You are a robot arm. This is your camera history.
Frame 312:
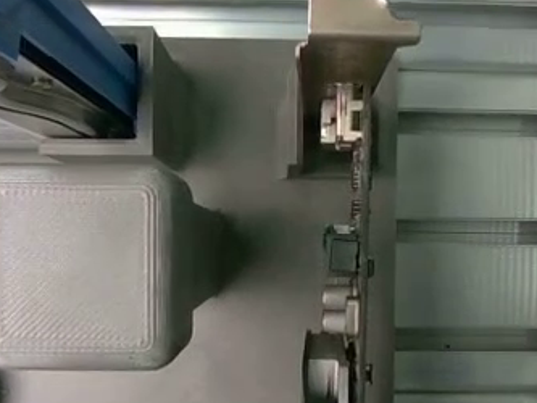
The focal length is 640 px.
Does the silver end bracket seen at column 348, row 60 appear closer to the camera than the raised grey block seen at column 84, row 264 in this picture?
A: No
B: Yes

A

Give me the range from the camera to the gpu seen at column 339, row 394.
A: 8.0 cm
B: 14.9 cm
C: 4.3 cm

B

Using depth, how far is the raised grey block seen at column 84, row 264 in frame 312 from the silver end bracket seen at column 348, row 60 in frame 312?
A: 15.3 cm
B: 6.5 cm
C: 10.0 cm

B

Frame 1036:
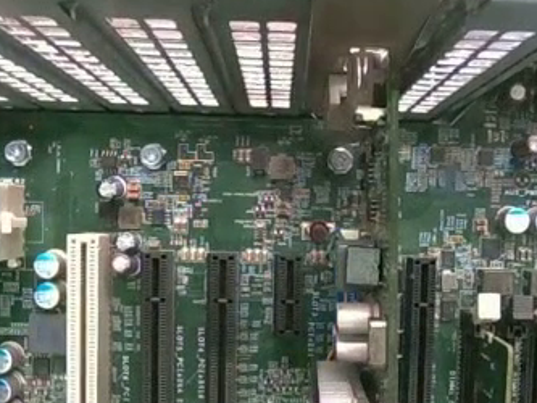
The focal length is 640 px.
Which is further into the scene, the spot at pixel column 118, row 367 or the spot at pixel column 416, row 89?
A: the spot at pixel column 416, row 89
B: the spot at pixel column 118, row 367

B

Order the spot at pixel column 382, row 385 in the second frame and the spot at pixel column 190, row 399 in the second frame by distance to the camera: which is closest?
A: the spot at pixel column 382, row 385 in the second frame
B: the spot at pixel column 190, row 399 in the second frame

A

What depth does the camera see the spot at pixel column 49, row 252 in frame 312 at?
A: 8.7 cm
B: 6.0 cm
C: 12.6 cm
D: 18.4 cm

A

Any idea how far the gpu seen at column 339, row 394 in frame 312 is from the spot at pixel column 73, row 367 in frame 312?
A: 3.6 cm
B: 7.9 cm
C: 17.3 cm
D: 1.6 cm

B

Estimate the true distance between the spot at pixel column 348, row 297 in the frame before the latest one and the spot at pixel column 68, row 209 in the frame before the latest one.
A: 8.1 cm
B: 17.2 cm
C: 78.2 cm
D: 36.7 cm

A

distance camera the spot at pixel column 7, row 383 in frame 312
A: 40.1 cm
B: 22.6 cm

B

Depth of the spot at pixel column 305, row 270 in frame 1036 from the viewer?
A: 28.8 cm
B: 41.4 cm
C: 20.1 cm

C

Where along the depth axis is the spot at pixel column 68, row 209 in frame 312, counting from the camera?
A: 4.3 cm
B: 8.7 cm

B

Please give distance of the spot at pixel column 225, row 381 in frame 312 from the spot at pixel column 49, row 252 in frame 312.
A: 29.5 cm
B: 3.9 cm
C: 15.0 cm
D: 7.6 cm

C

